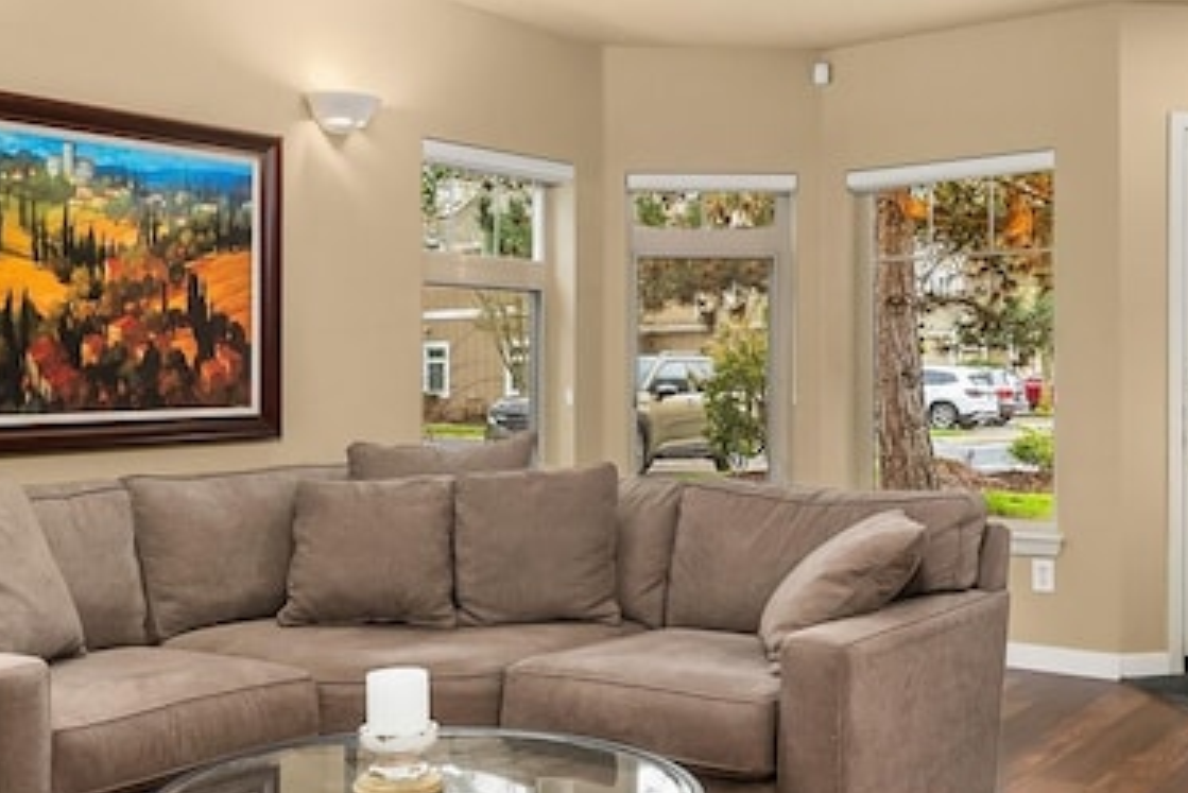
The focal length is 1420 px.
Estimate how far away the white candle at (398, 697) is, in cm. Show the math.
Endpoints: (398, 665), (398, 736)
Physical size ≈ 11.9 cm
Size in the image = 736 − 665 = 71 px
Distance = focal length × physical size / size in the image = 1420 × 11.9 / 71 = 238.0 cm
